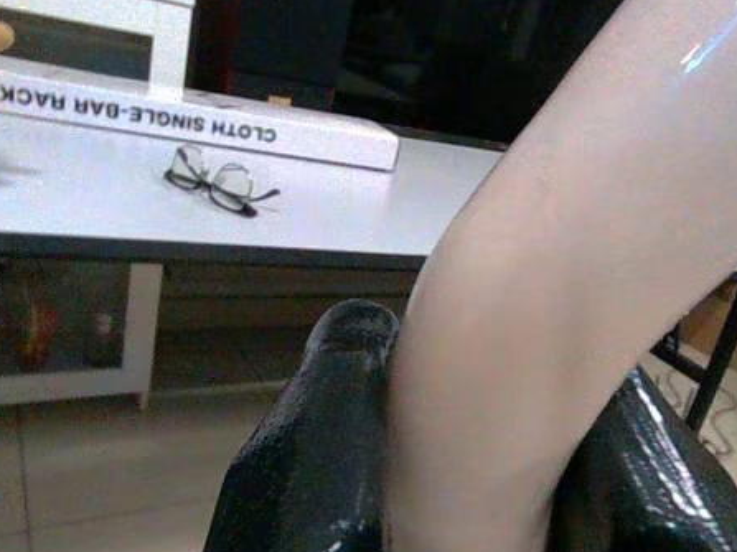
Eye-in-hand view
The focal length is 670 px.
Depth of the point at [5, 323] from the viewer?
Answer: Roughly 120.2 centimeters.
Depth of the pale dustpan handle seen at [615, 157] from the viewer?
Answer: Roughly 5.7 centimeters.
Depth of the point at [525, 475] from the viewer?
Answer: Roughly 6.5 centimeters.
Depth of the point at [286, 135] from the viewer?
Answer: Roughly 88.5 centimeters.
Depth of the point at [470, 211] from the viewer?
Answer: Roughly 6.4 centimeters.
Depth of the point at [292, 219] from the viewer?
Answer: Roughly 65.0 centimeters.
